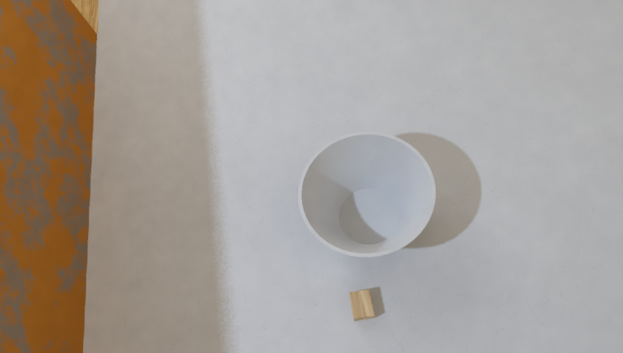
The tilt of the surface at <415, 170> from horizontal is 67 degrees.
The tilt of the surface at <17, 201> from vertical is 0 degrees.
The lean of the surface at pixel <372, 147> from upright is 23 degrees.
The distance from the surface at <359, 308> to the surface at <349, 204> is 13.5 centimetres.
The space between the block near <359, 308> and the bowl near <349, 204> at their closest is 4.3 centimetres.
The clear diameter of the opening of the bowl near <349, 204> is 14.6 centimetres.
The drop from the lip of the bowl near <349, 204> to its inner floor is 7.9 centimetres.
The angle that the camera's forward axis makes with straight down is 27 degrees.
